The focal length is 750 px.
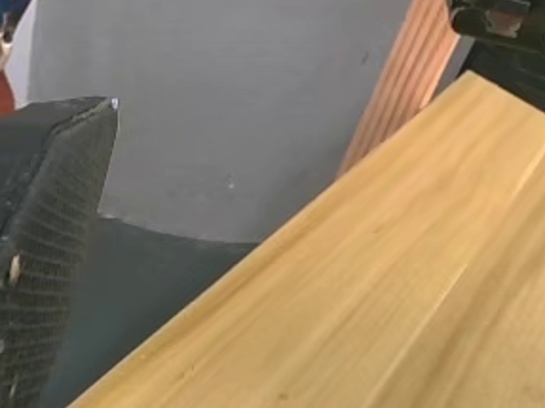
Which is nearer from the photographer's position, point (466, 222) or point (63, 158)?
point (63, 158)

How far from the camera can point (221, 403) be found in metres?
0.379

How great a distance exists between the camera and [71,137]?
84 mm

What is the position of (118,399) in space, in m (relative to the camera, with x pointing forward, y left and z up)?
(0.367, 0.071, -0.090)

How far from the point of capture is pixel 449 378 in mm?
424

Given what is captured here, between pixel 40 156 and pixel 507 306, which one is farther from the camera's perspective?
pixel 507 306

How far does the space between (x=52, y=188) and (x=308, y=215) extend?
433mm

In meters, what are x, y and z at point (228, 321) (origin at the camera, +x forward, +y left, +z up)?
(0.420, 0.024, -0.063)

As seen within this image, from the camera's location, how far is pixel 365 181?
547 mm

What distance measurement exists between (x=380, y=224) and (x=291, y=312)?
0.112 m

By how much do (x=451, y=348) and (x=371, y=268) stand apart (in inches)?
2.77

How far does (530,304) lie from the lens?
1.590 ft

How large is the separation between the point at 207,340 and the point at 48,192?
33.8 centimetres

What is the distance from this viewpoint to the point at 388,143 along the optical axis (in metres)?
0.592

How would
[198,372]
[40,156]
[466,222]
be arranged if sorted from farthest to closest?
1. [466,222]
2. [198,372]
3. [40,156]

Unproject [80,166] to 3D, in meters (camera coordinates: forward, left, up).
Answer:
(0.088, 0.022, 0.004)

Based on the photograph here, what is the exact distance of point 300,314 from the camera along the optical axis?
436mm

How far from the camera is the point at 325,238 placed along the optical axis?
19.43 inches

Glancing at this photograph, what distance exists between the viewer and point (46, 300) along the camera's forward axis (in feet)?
0.258

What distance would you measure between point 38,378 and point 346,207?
0.448 metres

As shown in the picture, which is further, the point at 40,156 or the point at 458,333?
the point at 458,333

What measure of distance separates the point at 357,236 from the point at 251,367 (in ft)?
0.446

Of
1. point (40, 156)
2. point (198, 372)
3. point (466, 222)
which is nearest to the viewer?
point (40, 156)
